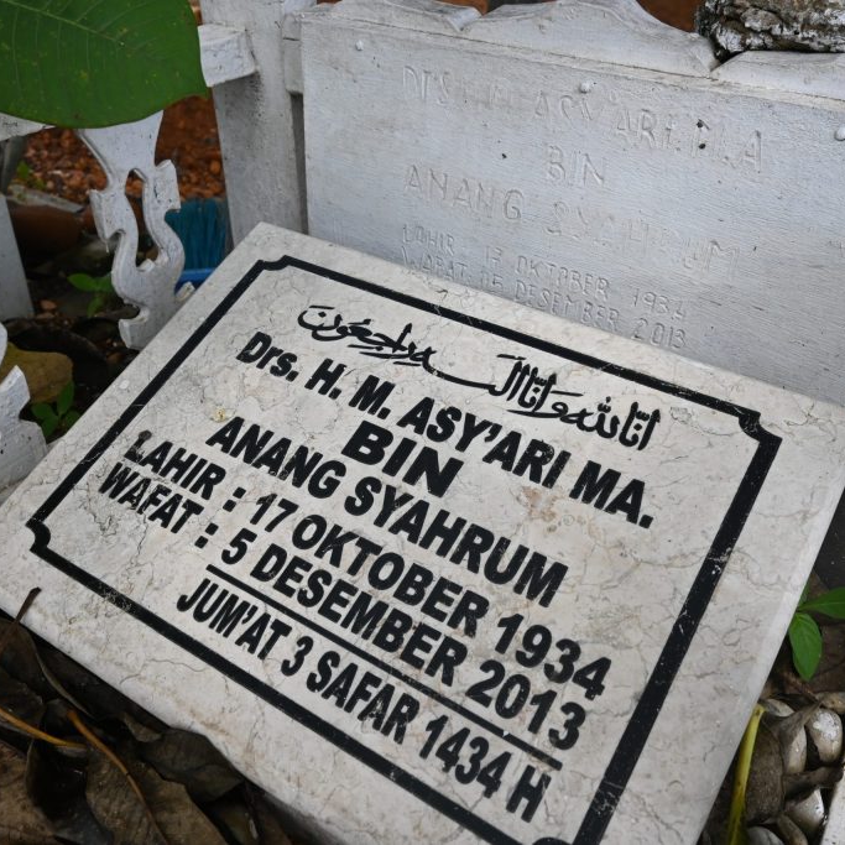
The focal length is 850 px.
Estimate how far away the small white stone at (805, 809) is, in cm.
41.6
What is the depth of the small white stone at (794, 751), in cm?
42.4
